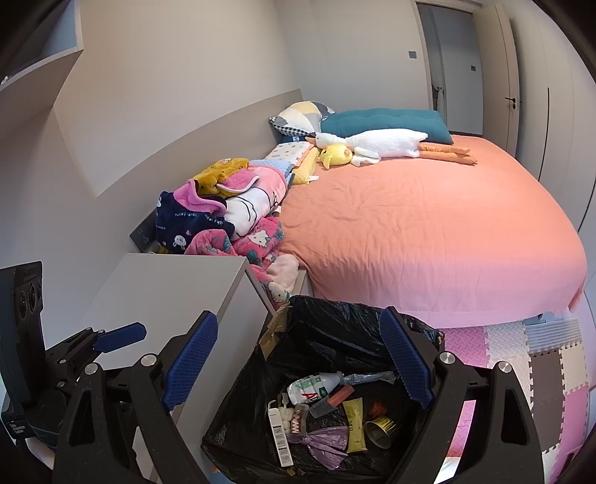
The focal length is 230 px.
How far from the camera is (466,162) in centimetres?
105.9

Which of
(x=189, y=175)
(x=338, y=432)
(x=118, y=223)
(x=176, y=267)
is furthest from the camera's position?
(x=189, y=175)

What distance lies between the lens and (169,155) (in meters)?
0.75

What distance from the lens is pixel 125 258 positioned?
58.2 cm

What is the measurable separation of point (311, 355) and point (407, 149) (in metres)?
1.31

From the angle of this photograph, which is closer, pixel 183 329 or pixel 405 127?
pixel 183 329

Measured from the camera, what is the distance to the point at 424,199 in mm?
913

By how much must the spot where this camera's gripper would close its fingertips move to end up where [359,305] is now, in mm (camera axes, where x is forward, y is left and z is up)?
(280, -112, -66)

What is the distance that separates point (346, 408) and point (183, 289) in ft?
1.44

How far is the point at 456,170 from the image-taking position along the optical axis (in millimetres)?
1026

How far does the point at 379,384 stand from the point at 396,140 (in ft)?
4.38

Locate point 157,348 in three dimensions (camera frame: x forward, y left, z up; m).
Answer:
(0.319, 0.249, -0.172)

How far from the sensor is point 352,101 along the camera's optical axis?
219.6cm

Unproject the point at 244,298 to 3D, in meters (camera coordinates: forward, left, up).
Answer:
(0.442, 0.108, -0.095)

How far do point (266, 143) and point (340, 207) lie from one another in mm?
905

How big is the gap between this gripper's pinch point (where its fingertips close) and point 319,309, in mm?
322

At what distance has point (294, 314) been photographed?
0.47m

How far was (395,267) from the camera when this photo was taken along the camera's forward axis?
2.429 feet

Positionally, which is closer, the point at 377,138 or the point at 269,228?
the point at 269,228

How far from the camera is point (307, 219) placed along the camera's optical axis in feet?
3.21

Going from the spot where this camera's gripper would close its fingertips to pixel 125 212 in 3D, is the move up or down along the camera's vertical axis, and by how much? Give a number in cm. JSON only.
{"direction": "up", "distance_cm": 16.6}

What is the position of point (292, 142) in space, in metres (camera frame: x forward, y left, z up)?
(1.570, 0.051, 0.806)

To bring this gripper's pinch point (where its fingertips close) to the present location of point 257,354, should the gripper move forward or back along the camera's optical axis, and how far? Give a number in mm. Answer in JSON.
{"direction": "forward", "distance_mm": 262}

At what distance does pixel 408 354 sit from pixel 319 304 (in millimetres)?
355

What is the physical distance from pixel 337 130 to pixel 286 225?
1.05 metres

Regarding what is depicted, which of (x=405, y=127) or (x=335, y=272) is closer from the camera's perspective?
(x=335, y=272)

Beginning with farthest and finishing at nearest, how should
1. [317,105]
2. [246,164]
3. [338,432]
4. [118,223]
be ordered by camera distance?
1. [317,105]
2. [246,164]
3. [118,223]
4. [338,432]
